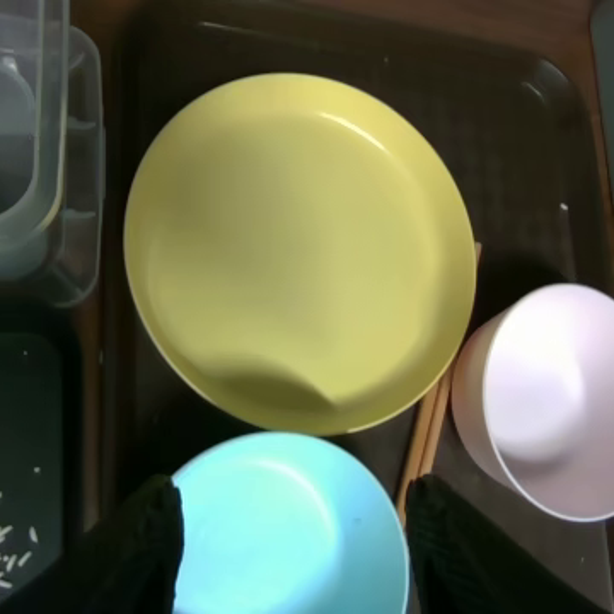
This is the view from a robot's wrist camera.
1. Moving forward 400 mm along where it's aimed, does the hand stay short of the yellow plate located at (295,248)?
No
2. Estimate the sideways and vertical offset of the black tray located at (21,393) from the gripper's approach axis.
Left: 117 mm and down: 67 mm
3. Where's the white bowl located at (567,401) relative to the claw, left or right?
Right
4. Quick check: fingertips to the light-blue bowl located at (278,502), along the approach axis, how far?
128 mm
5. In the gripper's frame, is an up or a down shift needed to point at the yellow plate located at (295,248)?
Down
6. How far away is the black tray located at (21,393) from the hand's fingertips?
187 mm
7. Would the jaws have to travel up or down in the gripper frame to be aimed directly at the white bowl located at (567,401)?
Down
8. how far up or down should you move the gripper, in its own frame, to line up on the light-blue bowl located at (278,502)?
Down: 130 mm
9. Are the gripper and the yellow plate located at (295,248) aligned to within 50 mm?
Yes
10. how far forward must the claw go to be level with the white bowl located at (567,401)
198 mm
